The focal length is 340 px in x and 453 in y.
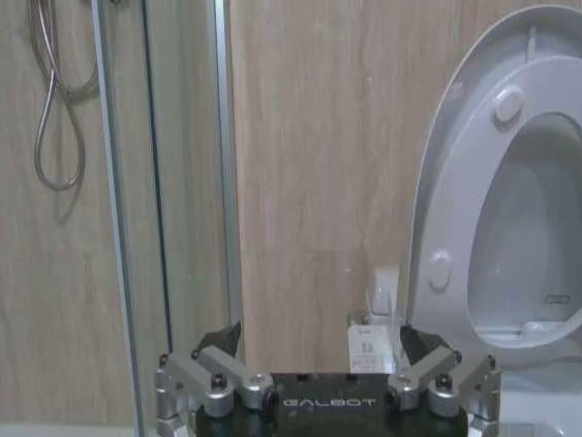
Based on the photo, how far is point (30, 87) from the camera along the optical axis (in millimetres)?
1062

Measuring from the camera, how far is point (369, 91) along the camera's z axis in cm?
91.8

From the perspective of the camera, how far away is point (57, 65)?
3.449ft

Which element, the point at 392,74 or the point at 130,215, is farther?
the point at 130,215

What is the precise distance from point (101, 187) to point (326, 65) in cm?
73.1

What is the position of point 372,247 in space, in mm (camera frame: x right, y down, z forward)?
(237, 63, 964)

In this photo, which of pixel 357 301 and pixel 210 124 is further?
pixel 357 301

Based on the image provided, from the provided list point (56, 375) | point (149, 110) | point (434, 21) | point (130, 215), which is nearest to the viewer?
point (149, 110)

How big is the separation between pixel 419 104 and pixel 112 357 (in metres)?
1.119

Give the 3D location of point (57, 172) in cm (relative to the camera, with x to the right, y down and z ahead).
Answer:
(-72.9, -10.8, 107.3)

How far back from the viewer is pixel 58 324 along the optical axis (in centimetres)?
110.9

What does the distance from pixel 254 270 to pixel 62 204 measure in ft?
2.072

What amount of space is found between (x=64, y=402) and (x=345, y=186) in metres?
1.069

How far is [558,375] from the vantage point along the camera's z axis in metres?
0.583

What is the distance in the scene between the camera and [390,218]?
3.124ft

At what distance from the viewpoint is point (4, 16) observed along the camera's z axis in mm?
1050

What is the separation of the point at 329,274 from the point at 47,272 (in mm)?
901

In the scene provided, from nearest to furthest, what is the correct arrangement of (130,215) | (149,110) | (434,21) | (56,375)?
(149,110) < (434,21) < (130,215) < (56,375)

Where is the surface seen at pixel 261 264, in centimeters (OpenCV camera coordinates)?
(-9.1, 10.4, 99.7)

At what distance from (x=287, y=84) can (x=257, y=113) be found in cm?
10.5

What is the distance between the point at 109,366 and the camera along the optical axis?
1.109m

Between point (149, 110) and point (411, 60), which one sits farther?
point (411, 60)

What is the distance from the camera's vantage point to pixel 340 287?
97.3 centimetres
